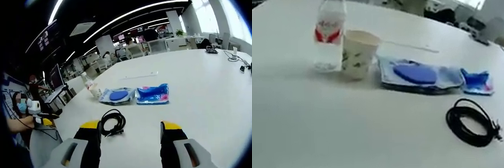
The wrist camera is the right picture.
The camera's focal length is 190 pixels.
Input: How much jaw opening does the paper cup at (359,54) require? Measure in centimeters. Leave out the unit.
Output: 5.7
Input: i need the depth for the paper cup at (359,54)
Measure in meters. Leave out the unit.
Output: 0.326
